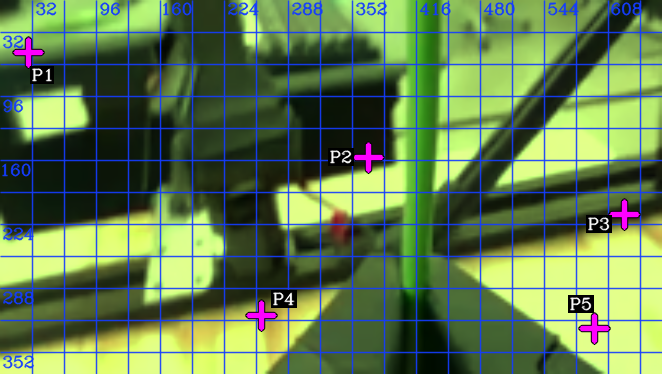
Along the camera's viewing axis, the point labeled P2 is 34in out.
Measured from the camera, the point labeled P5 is 18in away.
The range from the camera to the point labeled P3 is 22in.
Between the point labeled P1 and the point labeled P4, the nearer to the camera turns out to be the point labeled P4.
